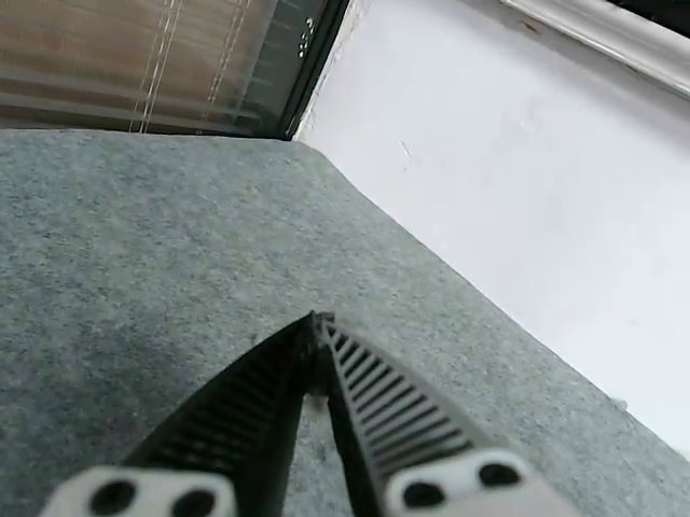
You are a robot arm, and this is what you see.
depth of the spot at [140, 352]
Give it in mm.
263 millimeters
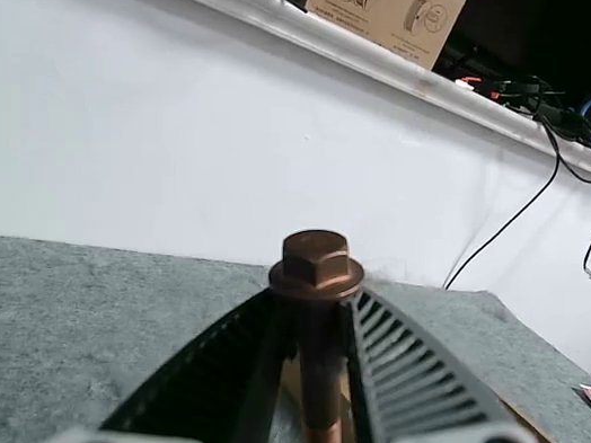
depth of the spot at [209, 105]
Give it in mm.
486 millimeters
